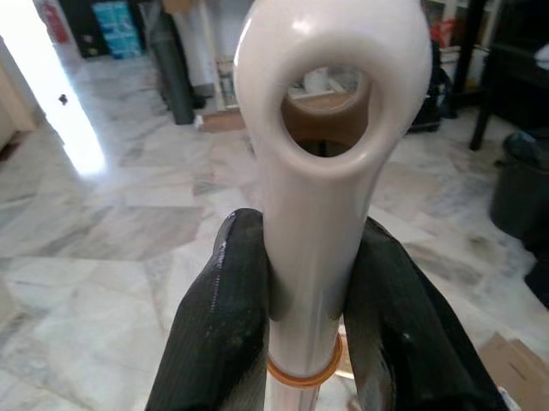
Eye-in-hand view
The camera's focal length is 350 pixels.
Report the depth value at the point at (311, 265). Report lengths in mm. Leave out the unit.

70

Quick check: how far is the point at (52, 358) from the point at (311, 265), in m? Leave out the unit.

1.104

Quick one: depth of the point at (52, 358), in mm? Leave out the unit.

913

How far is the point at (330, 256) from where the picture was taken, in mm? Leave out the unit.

69

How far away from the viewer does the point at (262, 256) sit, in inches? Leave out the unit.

2.9

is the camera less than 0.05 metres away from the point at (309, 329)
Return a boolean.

False

